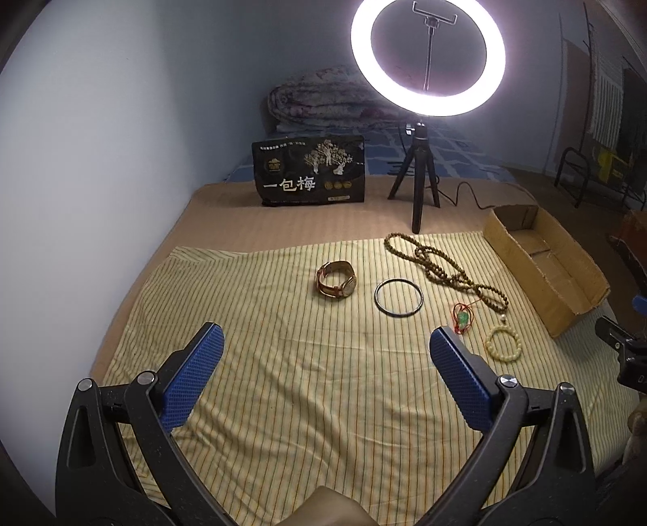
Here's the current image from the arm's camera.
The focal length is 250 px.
Between the spot at (312, 59) and the spot at (246, 395), the nearer to the camera turns out to be the spot at (246, 395).
Between the spot at (388, 318) and the spot at (267, 122), the nearer to the camera turns out to be the spot at (388, 318).
The range from the camera to the spot at (495, 134) is 1.381 meters.
The distance between the camera and the spot at (236, 236) comes out to 0.474 meters.
Between the spot at (309, 138) and the spot at (267, 122), the distance is 0.831 meters.
Looking through the camera, the spot at (309, 138) is about 0.461 meters away.
